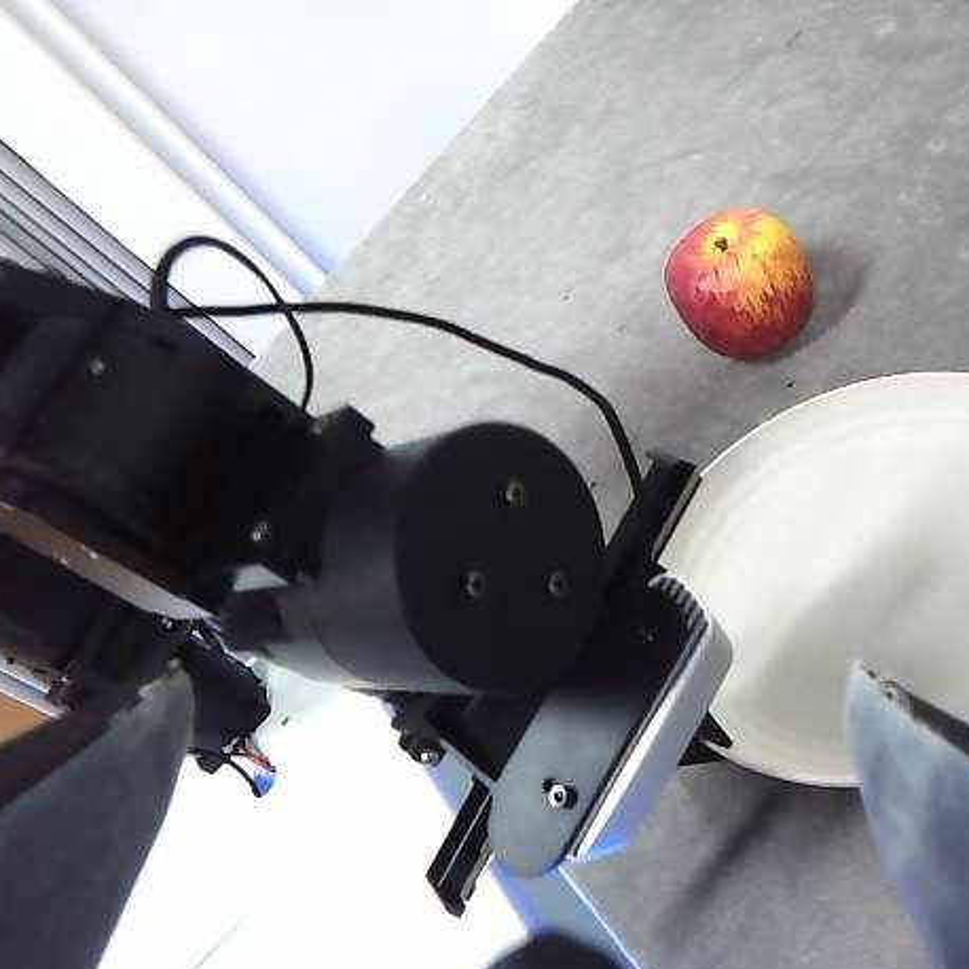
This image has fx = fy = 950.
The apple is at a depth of 479 mm.
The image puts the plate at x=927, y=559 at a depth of 399 mm.
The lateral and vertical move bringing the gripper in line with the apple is 99 mm right and 3 mm up.
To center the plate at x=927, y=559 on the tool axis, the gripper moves 162 mm right and 93 mm down.
